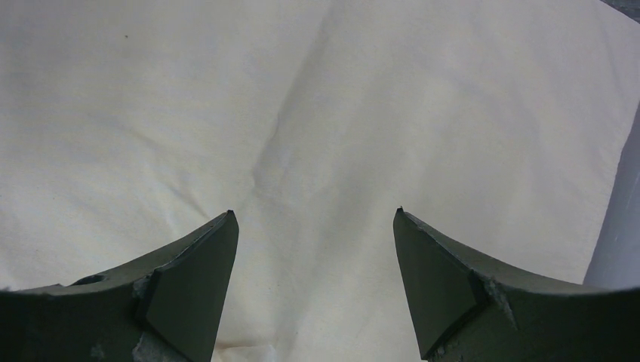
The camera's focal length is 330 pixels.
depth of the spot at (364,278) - 0.275 m
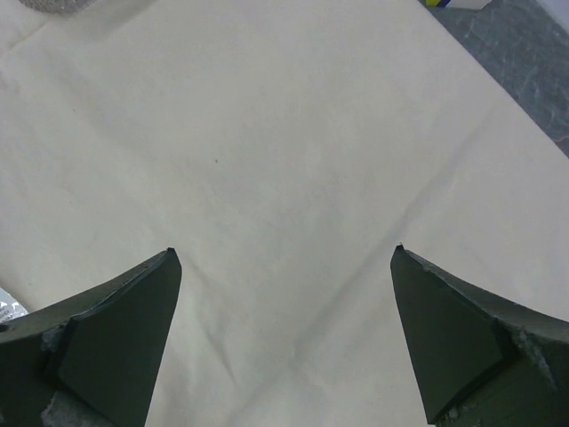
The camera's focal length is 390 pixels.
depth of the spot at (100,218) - 0.270 m
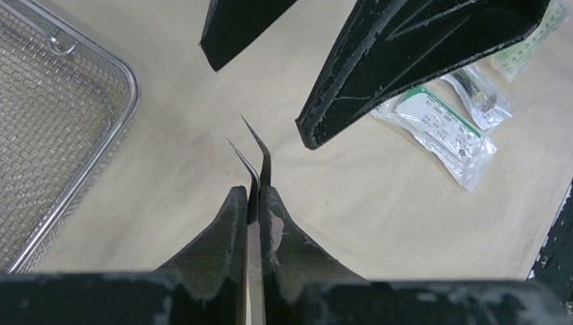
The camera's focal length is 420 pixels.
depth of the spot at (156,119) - 0.326 m
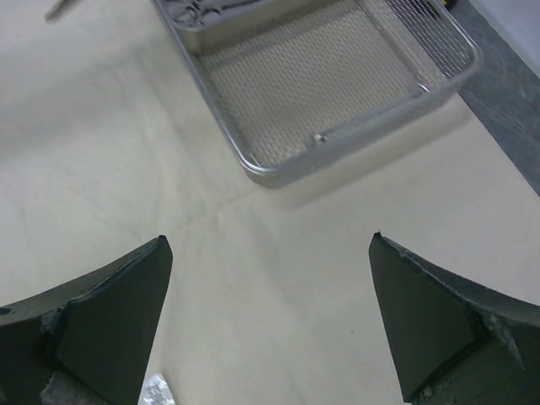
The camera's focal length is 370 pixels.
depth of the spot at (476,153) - 0.380 m
